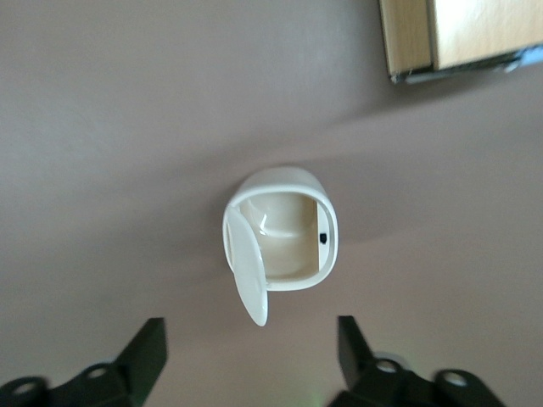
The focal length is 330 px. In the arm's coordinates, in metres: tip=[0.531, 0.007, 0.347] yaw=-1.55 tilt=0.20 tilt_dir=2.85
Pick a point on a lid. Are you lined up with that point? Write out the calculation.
Lid: at (248, 275)
Going straight down, the gripper lands at: (280, 182)
Error right in the image ≈ -0.037 m
Error up in the image ≈ -0.098 m
Image right, in the arm's axes = (cos(yaw), sin(yaw)) = (cos(-1.55), sin(-1.55)) = (0.021, -1.000)
Image up, in the arm's axes = (-sin(yaw), cos(yaw)) = (1.000, 0.021)
Move = error right * image right + error up * image up = -0.037 * (0.021, -1.000) + (-0.098) * (1.000, 0.021) = (-0.099, 0.035) m
Target = tip + move = (0.531, 0.007) + (-0.099, 0.035) = (0.432, 0.042) m
Length of the move = sqrt((-0.099)^2 + 0.035^2) = 0.105 m
Lined up (within 0.02 m)? 0.105 >= 0.02, so no
